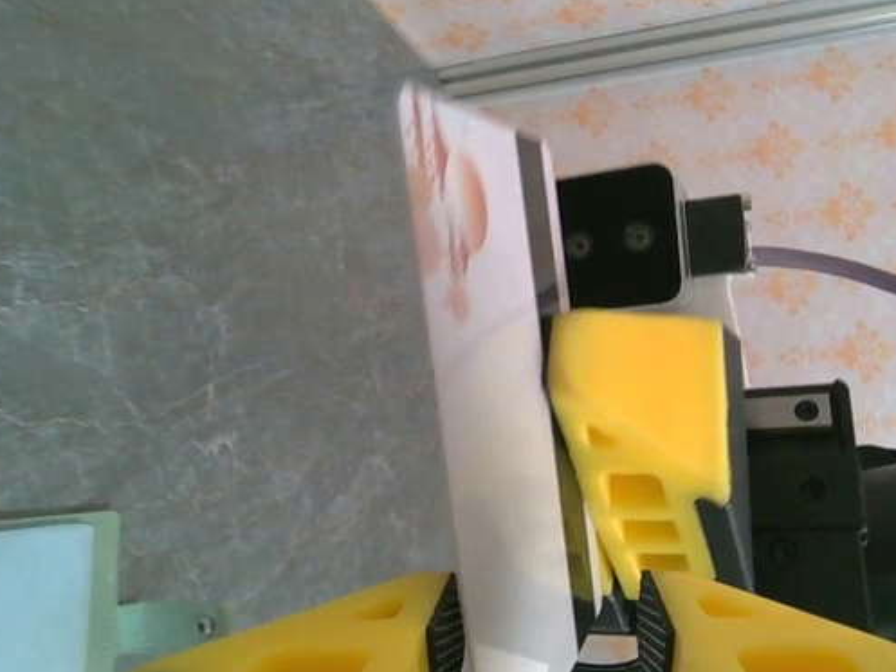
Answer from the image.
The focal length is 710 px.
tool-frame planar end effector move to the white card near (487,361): 1 centimetre left, then 3 centimetres up
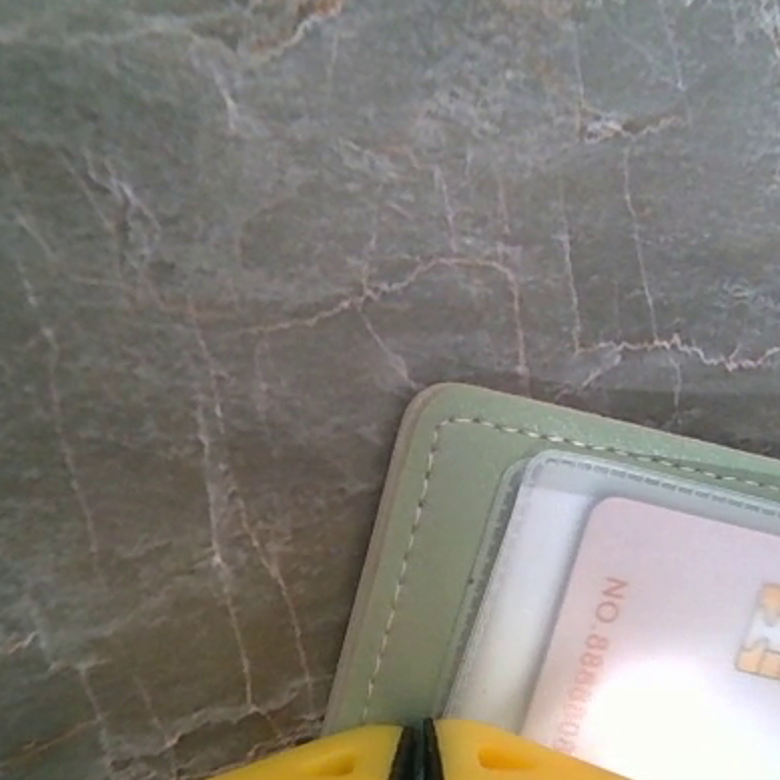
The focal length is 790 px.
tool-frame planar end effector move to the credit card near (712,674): 4 centimetres right, then 1 centimetre up
